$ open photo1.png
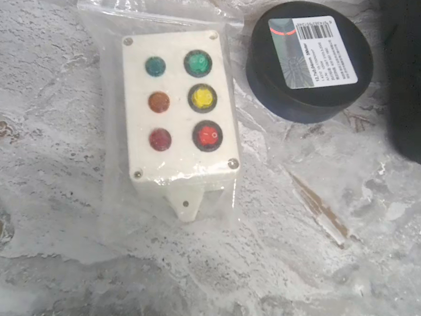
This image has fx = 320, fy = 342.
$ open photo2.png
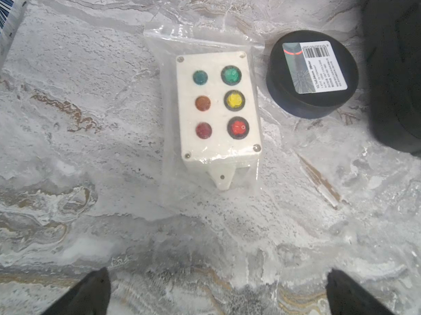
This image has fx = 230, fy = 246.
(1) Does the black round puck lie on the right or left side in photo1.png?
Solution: Right.
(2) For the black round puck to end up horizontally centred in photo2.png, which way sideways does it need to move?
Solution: Left.
